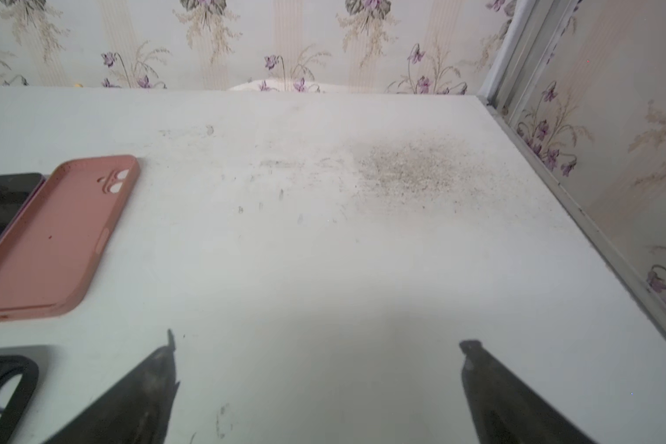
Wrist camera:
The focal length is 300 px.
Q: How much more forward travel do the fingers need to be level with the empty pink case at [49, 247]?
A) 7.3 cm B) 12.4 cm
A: B
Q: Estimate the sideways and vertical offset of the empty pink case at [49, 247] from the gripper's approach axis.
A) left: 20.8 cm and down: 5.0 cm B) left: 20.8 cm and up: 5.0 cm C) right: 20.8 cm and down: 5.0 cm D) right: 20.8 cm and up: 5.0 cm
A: A
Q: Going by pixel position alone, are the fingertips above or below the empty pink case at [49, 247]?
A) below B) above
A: A
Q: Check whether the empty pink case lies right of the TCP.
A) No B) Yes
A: A
